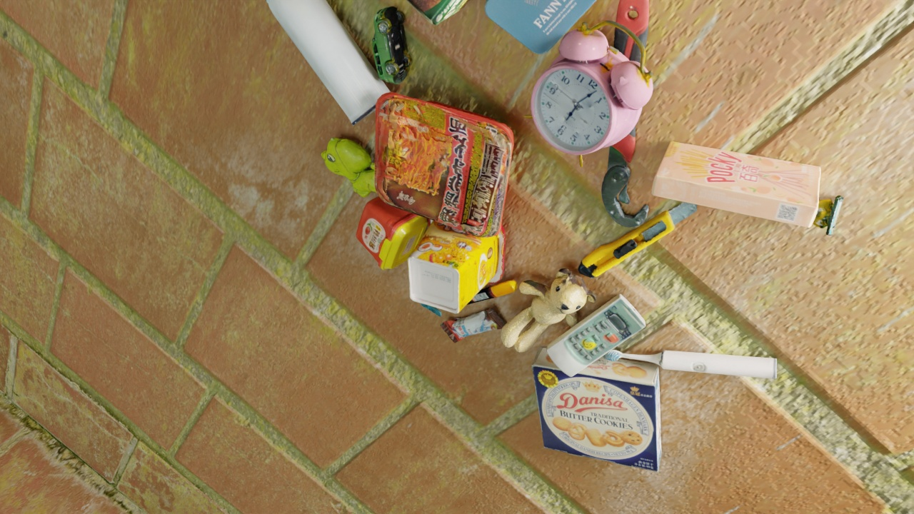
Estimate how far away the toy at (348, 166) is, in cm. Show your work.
Opposite edges: (326, 146), (375, 188)
Actual size ≈ 9.3 cm
Apparent size = sqrt((375 - 326)^2 + (188 - 146)^2) = 65 px
Focal length ≈ 660 px
Depth = focal length * actual size / apparent size = 660 * 9.3 / 65 = 94.4 cm
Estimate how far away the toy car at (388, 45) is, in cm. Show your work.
Opposite edges: (384, 7), (395, 84)
Actual size ≈ 9.6 cm
Apparent size = sqrt((395 - 384)^2 + (84 - 7)^2) = 78 px
Depth = focal length * actual size / apparent size = 660 * 9.6 / 78 = 81.2 cm
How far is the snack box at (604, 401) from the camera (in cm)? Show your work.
Opposite edges: (538, 408), (660, 408)
Actual size ≈ 18.3 cm
Apparent size = 660 - 538 = 122 px
Depth = focal length * actual size / apparent size = 660 * 18.3 / 122 = 99.0 cm
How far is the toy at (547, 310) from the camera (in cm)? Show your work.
Opposite edges: (501, 341), (591, 293)
Actual size ≈ 14.3 cm
Apparent size = sqrt((591 - 501)^2 + (341 - 293)^2) = 102 px
Depth = focal length * actual size / apparent size = 660 * 14.3 / 102 = 92.5 cm
